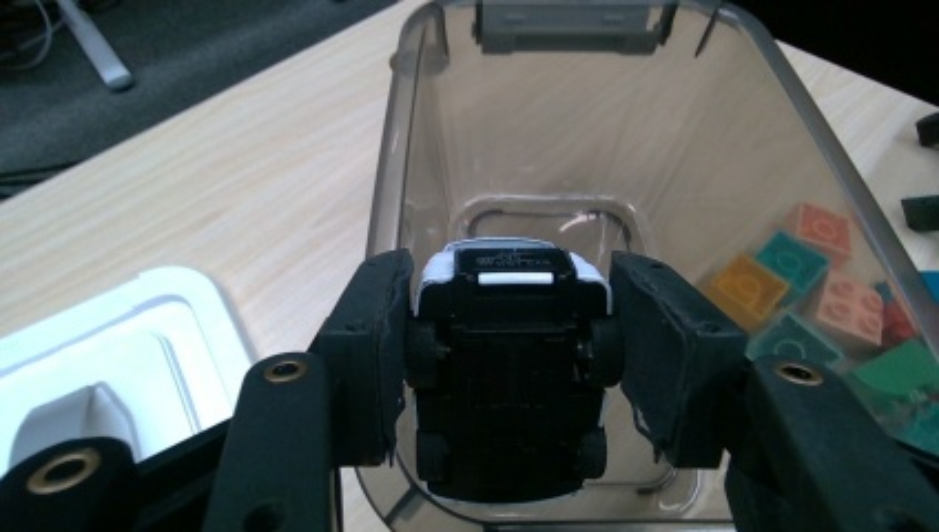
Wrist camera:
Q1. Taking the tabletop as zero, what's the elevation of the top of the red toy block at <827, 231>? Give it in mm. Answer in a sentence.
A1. The top of the red toy block at <827, 231> is 121 millimetres above the tabletop.

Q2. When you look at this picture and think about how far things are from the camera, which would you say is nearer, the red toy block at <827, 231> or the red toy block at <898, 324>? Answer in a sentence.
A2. From the camera's viewpoint, the closer of the red toy block at <827, 231> and the red toy block at <898, 324> is the red toy block at <898, 324>.

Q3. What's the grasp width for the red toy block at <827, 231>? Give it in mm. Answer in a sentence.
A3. The true width of the red toy block at <827, 231> is 13 millimetres.

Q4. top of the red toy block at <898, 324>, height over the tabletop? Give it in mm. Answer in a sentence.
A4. Measured up from the tabletop, the highest point of the red toy block at <898, 324> is at 124 millimetres.

